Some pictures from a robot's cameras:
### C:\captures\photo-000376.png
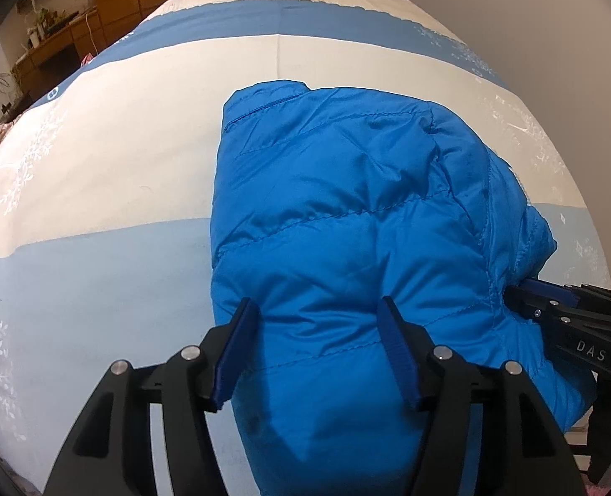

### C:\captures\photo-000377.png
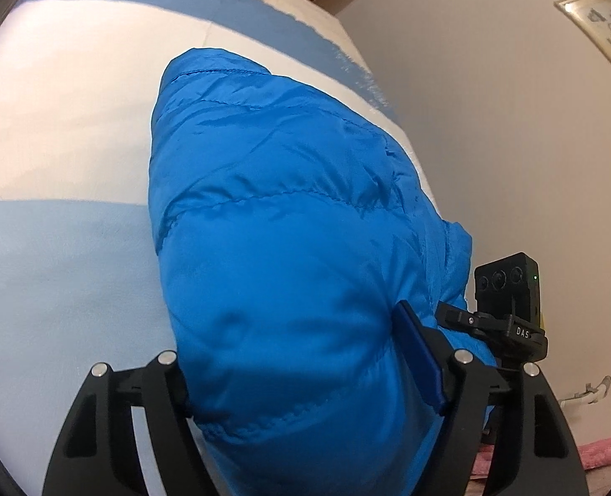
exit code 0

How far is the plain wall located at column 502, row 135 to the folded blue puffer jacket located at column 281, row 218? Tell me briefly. Around 79.7 cm, point to point.
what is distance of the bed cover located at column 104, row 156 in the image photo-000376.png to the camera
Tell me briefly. It's about 19.5 cm away.
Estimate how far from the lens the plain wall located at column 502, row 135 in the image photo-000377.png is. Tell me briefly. It's 53.7 cm away.
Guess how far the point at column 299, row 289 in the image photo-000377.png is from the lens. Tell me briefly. Estimated at 8.8 cm.
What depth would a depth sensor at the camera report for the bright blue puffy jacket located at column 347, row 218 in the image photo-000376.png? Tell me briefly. The depth is 12.1 cm.
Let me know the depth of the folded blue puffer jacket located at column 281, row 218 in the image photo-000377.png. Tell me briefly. Depth: 9.4 cm.
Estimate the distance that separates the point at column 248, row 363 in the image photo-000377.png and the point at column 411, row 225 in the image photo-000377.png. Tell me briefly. I get 11.0 cm.
